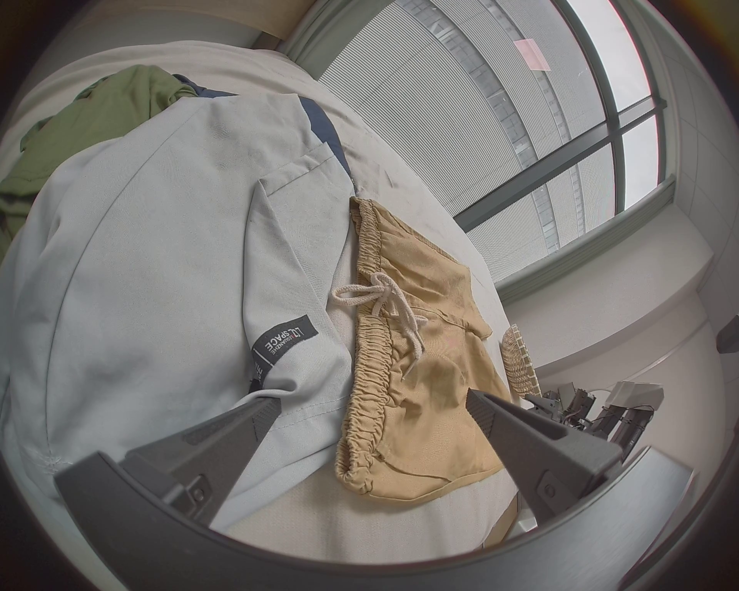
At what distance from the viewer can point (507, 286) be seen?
168.5cm

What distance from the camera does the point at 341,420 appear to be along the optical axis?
11.7cm

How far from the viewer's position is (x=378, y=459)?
115 mm

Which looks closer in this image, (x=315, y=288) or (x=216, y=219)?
(x=216, y=219)

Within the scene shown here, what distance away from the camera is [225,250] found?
0.107 m

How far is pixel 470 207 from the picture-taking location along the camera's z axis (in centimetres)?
134.8

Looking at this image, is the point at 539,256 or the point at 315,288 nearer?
the point at 315,288

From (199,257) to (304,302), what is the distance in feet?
0.241

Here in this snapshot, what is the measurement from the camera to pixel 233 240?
0.380ft

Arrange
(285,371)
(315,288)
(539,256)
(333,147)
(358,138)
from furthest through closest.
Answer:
(539,256) → (358,138) → (333,147) → (315,288) → (285,371)

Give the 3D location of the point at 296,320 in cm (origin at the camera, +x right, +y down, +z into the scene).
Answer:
(-4.6, 1.6, 12.5)

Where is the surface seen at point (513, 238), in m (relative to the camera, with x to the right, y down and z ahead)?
(1.290, -0.516, 1.494)

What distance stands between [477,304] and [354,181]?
0.518 metres

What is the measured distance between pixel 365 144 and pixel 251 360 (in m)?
0.654

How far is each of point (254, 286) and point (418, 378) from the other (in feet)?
0.502

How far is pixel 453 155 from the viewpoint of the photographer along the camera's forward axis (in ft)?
3.413

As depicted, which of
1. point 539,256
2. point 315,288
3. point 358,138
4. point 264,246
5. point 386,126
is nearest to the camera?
point 264,246

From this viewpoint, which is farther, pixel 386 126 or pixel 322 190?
pixel 386 126

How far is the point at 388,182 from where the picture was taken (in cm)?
45.2

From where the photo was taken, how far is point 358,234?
0.783 ft

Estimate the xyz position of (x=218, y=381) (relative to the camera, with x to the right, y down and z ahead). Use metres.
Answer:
(-0.073, 0.041, 0.078)

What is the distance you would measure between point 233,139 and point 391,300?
0.212 meters

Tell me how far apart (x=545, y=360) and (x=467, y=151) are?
1.933m
